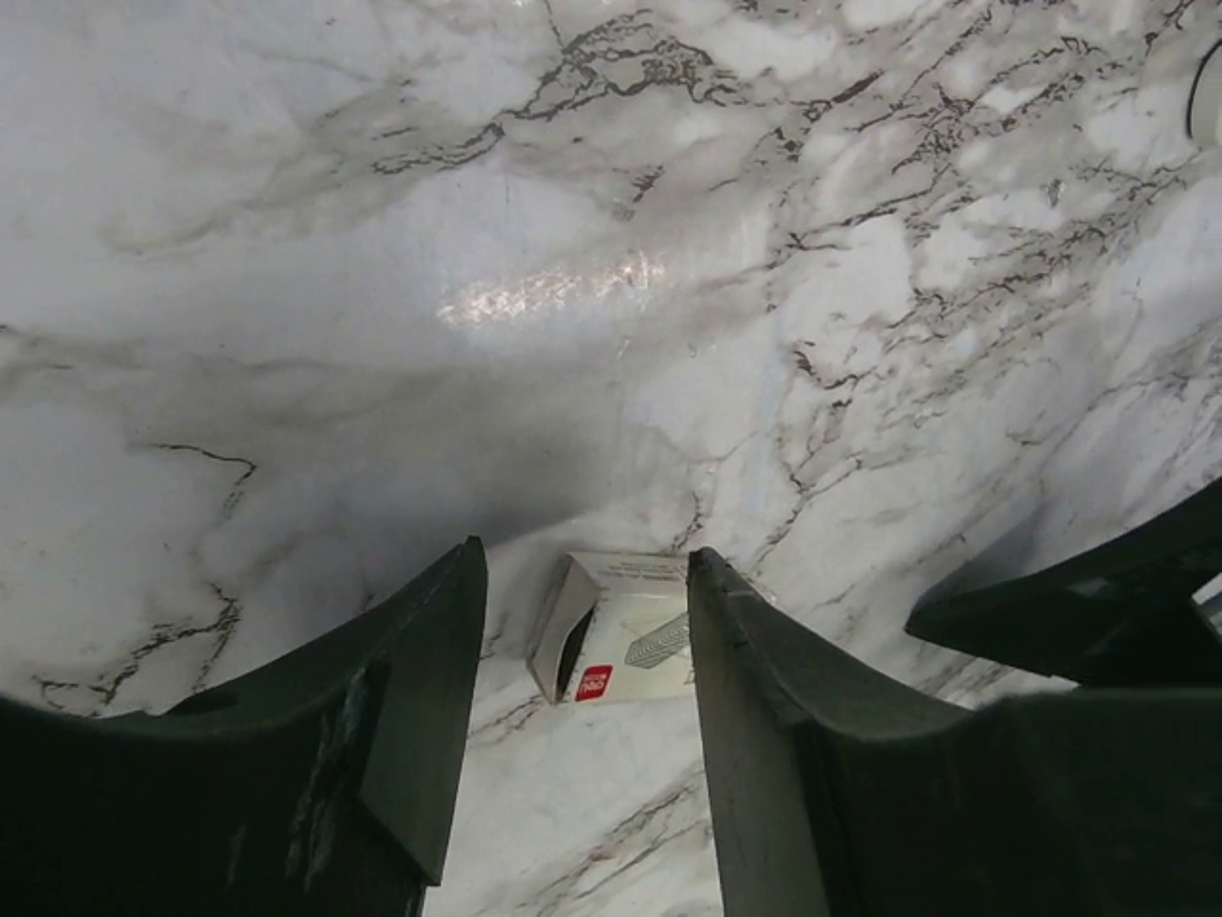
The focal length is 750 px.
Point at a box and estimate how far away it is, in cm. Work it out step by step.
Location: (613, 640)
Opposite edges: (607, 555), (612, 702)
Apparent size = sqrt((612 - 607)^2 + (702 - 555)^2) = 147 px
Physical size ≈ 3.4 cm
Distance from the camera = focal length * physical size / apparent size = 750 * 3.4 / 147 = 17.3 cm
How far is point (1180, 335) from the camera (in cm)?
28.1
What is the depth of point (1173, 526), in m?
0.25
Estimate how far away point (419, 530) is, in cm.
14.3
